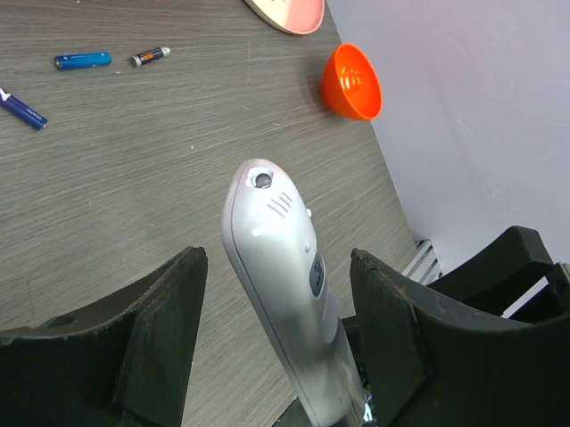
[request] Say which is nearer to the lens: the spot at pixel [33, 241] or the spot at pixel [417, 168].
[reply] The spot at pixel [33, 241] is closest.
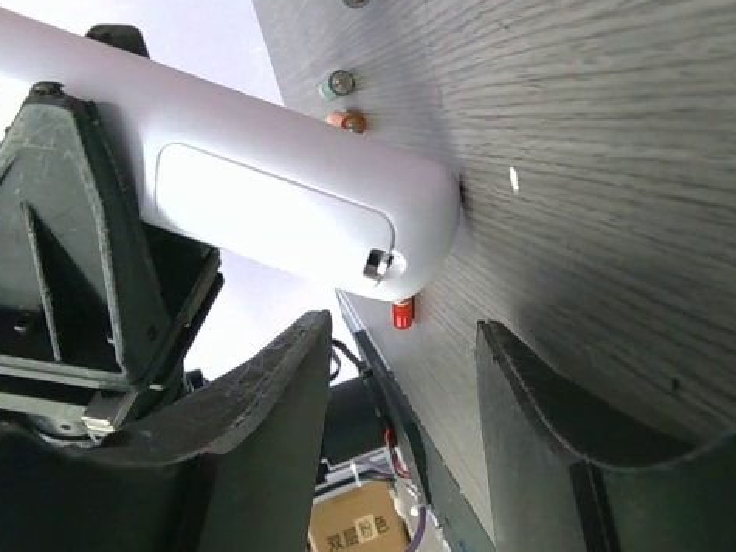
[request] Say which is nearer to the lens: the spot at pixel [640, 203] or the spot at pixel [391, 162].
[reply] The spot at pixel [640, 203] is closest.
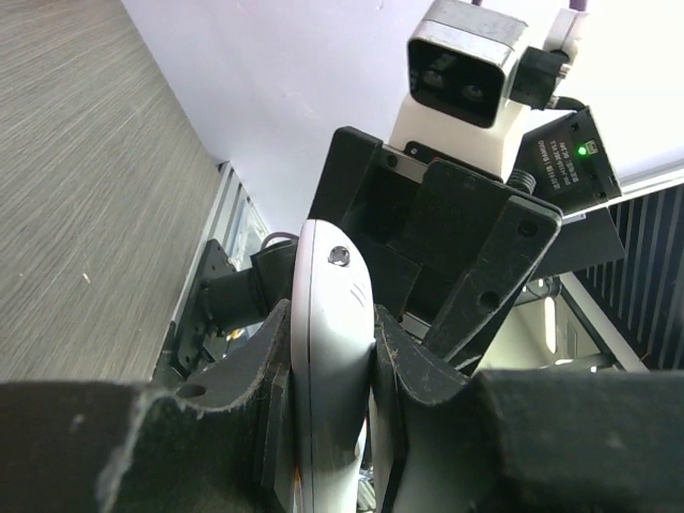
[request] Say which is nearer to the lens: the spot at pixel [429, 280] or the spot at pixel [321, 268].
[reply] The spot at pixel [321, 268] is closest.
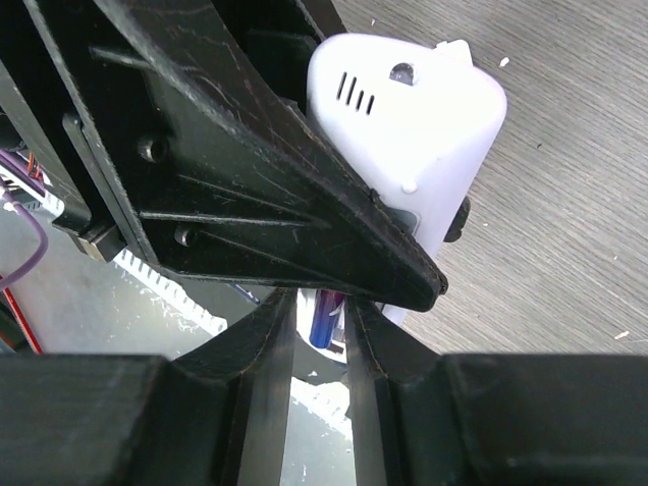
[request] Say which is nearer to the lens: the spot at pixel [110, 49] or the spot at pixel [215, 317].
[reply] The spot at pixel [110, 49] is closest.
